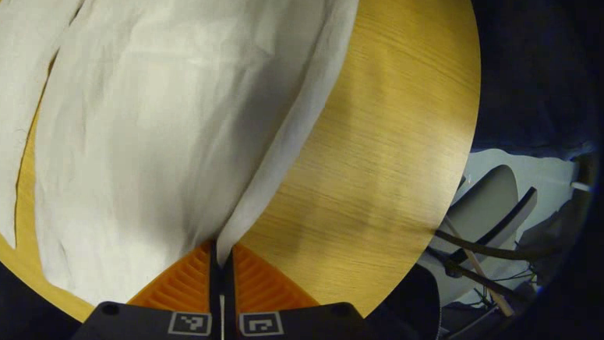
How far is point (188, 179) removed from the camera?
14.5cm

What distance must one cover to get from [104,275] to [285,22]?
0.28m

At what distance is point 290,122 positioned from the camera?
142mm

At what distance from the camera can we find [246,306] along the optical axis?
0.264 feet

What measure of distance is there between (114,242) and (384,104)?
22.6cm

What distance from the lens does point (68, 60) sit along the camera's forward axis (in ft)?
0.36

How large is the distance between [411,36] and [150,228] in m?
0.24

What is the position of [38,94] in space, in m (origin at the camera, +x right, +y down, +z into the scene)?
(-0.213, -0.067, 0.109)

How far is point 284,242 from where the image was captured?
0.16m

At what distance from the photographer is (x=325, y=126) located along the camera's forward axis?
0.482 ft

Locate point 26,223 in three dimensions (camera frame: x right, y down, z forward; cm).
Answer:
(-28.0, 8.3, 13.6)

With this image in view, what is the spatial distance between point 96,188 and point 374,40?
0.23 meters

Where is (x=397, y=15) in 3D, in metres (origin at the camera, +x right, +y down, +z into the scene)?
(0.078, -0.115, 0.136)

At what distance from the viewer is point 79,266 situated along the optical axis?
0.15 metres

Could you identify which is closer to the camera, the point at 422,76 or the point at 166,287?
the point at 166,287

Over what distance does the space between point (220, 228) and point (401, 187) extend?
123 mm

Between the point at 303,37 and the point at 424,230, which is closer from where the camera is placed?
the point at 303,37

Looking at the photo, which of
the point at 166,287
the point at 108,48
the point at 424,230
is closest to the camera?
the point at 166,287

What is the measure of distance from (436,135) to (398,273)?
0.12 meters

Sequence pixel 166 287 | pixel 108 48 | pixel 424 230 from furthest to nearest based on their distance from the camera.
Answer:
pixel 424 230 → pixel 108 48 → pixel 166 287

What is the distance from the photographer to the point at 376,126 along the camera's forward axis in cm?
15.0

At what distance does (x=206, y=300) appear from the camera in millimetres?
80
